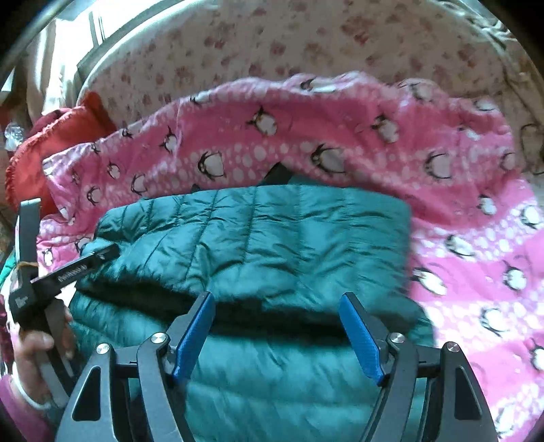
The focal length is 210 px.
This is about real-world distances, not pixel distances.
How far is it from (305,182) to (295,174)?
0.019 meters

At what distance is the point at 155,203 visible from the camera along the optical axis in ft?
0.808

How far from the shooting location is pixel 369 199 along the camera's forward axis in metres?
0.214

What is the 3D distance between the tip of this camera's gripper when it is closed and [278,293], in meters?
0.019

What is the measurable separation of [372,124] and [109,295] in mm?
418

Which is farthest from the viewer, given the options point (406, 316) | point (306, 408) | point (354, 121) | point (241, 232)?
point (354, 121)

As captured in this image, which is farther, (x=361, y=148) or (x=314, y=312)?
(x=361, y=148)

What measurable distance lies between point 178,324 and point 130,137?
1.433 ft

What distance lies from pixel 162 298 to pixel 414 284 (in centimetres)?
26.2

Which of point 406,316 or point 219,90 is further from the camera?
point 219,90

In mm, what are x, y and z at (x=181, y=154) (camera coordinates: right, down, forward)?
(-166, -155, 326)

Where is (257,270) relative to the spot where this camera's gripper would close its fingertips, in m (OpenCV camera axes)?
(-0.014, -0.014, 0.032)

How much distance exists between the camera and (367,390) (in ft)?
0.354

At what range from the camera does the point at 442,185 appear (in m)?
0.249

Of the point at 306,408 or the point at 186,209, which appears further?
the point at 186,209

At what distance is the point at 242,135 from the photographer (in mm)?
300

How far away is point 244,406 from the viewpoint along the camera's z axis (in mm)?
112

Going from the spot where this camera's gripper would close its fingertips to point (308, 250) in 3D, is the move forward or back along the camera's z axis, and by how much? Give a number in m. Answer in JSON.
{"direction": "forward", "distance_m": 0.045}

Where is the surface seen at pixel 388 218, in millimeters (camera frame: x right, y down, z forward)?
(119, -24, 194)

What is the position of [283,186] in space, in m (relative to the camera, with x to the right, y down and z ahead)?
(0.010, -0.065, 0.244)

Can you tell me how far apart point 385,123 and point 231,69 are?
0.273 metres

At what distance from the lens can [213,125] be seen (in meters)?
0.301

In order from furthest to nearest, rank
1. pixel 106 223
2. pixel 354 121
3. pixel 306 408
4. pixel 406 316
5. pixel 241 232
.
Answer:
1. pixel 354 121
2. pixel 106 223
3. pixel 241 232
4. pixel 406 316
5. pixel 306 408

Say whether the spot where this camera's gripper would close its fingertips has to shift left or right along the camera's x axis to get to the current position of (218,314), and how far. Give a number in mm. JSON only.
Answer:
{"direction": "left", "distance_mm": 47}

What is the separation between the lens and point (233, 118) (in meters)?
0.293

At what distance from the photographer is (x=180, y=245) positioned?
0.591ft

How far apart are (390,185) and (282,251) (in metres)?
0.204
